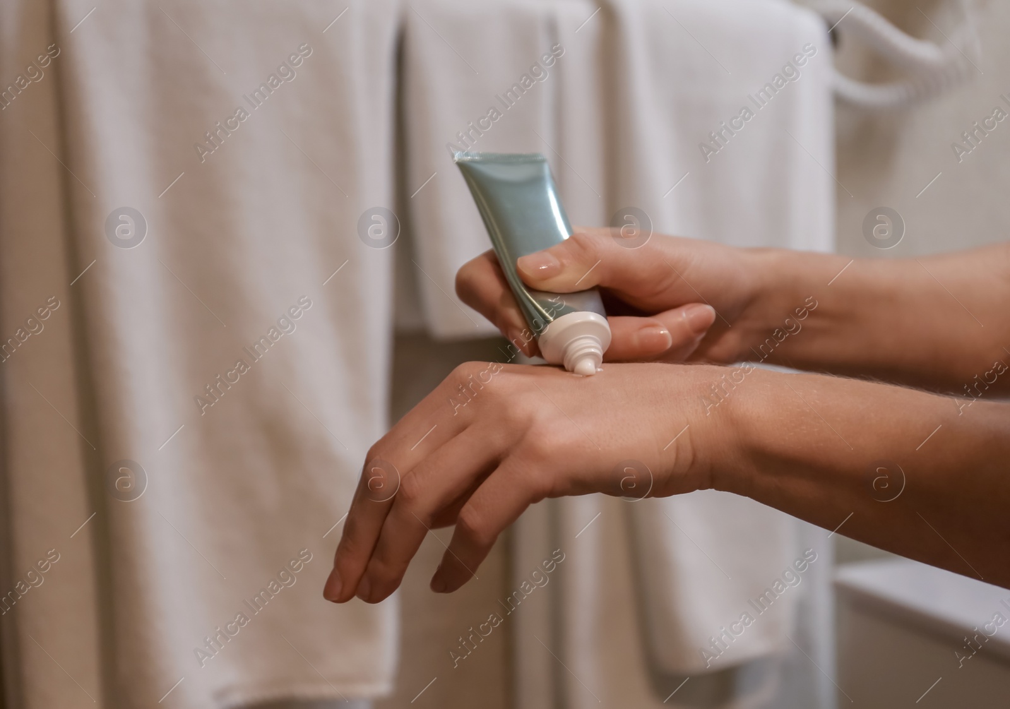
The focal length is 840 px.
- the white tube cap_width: 2.9 cm
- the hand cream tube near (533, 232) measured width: 3.4 cm
